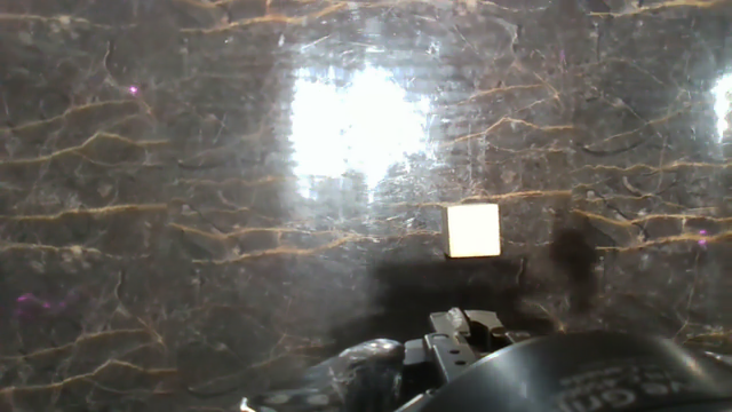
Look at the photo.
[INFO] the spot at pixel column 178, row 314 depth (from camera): 33.4 centimetres
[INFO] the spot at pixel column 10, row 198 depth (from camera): 33.2 centimetres
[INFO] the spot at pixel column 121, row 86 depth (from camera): 33.0 centimetres
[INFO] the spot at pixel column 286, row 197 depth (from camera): 33.2 centimetres
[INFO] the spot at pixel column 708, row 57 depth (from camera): 32.6 centimetres
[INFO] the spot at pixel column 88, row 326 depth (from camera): 33.5 centimetres
